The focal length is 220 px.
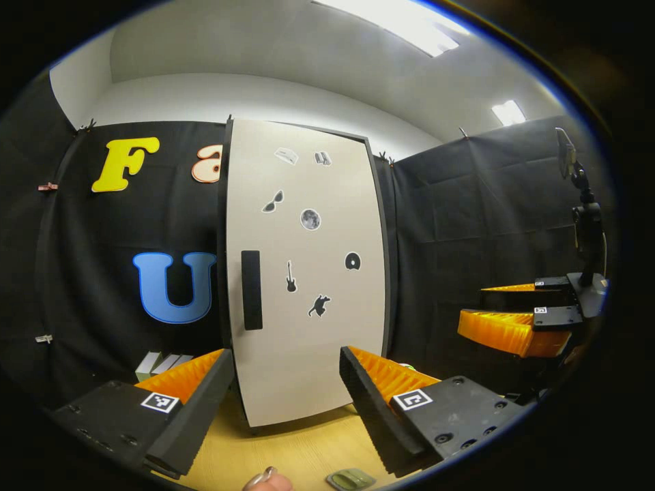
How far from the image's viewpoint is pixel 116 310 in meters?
0.508

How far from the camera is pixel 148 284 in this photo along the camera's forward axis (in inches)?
24.60

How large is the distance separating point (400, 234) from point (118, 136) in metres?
1.671

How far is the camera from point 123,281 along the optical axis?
55.5cm

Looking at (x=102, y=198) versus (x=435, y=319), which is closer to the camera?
(x=102, y=198)

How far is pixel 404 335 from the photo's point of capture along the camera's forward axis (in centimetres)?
109.5

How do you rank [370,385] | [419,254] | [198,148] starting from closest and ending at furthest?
1. [370,385]
2. [198,148]
3. [419,254]

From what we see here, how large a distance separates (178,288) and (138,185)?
1.794 ft

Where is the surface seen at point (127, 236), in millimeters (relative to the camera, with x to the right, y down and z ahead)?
(-773, -47, 591)

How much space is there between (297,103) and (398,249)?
1318 mm

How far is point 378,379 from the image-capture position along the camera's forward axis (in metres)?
0.088

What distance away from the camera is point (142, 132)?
2.108 ft

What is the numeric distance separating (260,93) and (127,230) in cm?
130.1

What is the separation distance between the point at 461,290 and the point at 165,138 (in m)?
1.644

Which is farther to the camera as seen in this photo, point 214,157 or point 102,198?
point 214,157

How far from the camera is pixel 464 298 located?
0.853m

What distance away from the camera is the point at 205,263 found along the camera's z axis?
0.782 meters

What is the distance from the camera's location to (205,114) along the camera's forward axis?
35.15 inches

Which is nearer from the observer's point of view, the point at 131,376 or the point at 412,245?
the point at 131,376

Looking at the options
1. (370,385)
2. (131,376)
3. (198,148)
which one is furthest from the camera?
(198,148)

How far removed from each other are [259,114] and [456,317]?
5.480ft

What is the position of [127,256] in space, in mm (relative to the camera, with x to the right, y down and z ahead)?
(-762, 48, 582)

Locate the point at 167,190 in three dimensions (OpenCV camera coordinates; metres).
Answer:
(-0.667, -0.277, 0.719)
